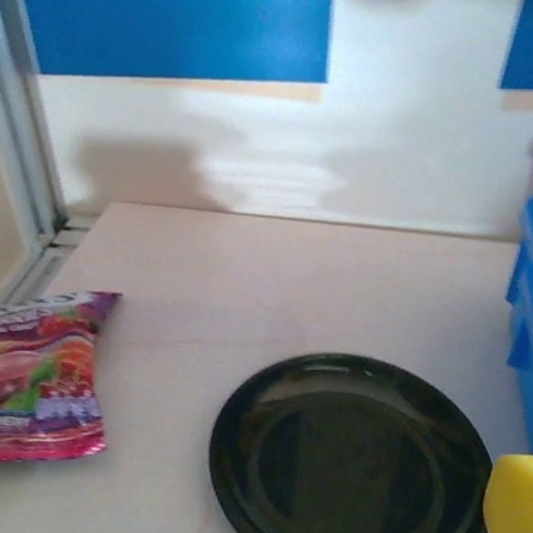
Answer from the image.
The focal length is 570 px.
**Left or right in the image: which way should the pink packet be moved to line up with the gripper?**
right

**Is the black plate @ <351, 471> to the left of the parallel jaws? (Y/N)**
N

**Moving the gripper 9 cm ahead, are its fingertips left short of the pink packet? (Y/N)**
Y

